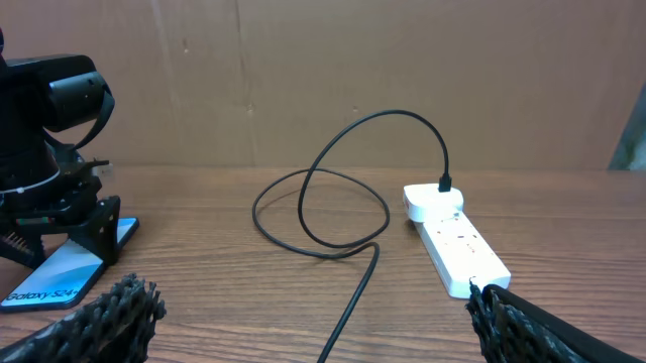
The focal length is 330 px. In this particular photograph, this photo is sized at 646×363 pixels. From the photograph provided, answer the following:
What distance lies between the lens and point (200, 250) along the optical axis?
1.346 feet

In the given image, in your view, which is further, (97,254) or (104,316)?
(97,254)

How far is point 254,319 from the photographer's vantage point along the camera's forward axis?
0.313 metres

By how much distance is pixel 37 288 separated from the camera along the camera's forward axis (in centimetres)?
34.4

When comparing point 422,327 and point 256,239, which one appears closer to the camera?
point 422,327

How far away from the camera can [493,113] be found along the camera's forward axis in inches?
22.09

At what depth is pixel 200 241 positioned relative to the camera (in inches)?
16.84

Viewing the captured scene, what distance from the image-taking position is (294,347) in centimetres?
28.5

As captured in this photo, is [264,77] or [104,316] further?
[264,77]

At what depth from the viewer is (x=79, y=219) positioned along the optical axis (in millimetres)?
327

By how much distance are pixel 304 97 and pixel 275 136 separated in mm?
94

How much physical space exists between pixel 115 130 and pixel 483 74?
68.6 centimetres

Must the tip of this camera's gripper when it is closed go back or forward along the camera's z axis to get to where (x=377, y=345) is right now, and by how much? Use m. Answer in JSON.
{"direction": "forward", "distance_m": 0.190}

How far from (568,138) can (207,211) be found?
24.51 inches

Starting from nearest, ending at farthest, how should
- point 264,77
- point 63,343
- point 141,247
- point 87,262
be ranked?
point 63,343 → point 87,262 → point 141,247 → point 264,77

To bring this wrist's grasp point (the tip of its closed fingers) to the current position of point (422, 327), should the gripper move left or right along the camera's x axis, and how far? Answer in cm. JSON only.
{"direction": "right", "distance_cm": 9.4}

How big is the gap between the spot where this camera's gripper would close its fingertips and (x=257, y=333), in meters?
0.237

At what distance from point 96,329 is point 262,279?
0.991 feet

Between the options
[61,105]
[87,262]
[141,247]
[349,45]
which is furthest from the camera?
[349,45]

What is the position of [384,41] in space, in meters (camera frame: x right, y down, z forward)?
(0.103, -0.223, 0.527)

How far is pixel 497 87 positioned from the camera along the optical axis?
542 millimetres

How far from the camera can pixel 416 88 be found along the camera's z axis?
55.5 cm

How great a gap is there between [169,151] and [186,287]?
0.379m

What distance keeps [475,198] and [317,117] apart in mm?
297

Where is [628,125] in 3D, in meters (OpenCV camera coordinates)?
(0.521, -0.092, 0.549)

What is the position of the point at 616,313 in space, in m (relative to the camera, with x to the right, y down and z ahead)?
(0.280, 0.126, 0.307)

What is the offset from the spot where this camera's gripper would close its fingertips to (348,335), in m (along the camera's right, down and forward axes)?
(0.026, 0.105, 0.200)
